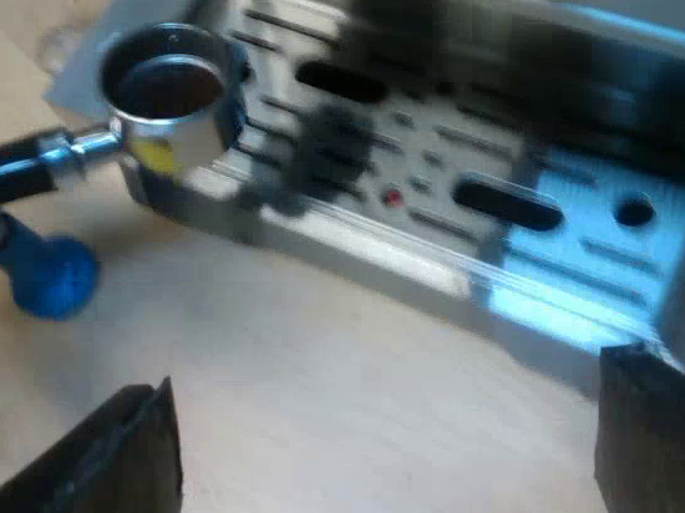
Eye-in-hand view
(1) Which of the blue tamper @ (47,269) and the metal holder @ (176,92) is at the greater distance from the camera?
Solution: The blue tamper, by depth.
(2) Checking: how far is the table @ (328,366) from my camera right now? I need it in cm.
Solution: The depth is 41 cm.
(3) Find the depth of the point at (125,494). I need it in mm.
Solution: That's 93 mm.
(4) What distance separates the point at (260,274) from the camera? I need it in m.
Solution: The point at (260,274) sits about 0.44 m away.
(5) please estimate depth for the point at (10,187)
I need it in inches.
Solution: The depth is 13 in.
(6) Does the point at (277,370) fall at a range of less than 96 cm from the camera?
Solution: yes
